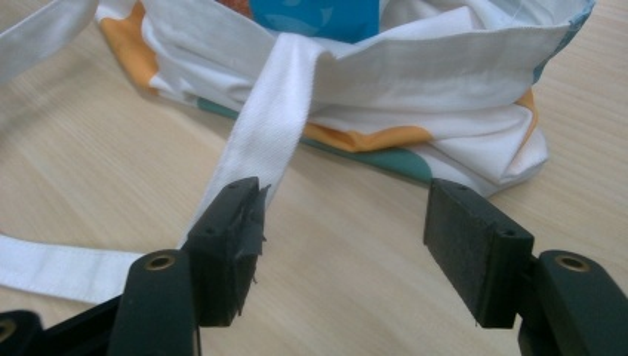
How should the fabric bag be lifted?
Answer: Grip it by the strap and lift slowly so the contents don't spill out.
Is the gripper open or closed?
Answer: The gripper is open.
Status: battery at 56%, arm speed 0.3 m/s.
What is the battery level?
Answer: The battery is at 56%.
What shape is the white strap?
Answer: It is a long, flat strip.
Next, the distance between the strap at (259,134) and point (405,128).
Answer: Roughly 9.2 centimetres.
